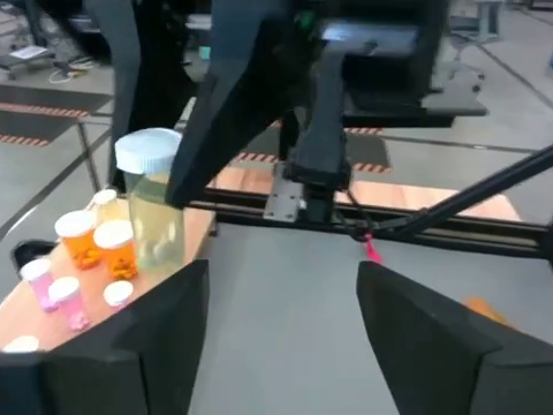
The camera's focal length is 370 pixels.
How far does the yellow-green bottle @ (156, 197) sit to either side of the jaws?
left by 46 mm
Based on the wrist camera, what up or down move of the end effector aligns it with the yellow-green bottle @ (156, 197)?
up by 12 mm
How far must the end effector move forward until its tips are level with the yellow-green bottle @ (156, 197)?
36 mm
